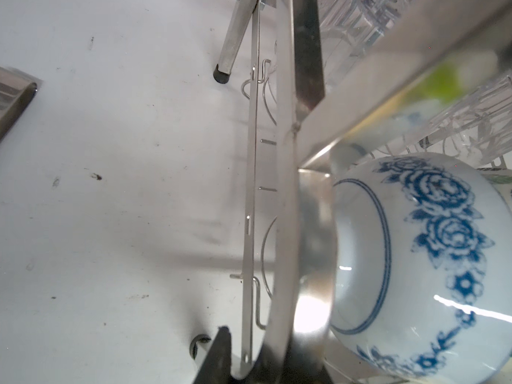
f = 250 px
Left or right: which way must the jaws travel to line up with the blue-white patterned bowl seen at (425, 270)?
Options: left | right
right
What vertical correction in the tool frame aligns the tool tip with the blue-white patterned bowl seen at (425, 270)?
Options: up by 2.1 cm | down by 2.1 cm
up by 2.1 cm
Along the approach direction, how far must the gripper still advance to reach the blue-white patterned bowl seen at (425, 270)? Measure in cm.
1.0 cm
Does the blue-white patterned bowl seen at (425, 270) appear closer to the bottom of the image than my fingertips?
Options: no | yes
no
